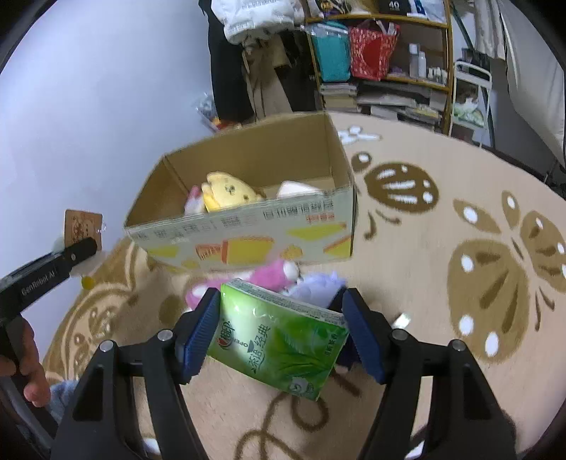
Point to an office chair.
No office chair visible
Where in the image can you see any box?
column 248, row 241
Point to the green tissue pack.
column 276, row 343
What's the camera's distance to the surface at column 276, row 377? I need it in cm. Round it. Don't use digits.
Ten centimetres
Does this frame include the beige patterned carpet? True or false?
True
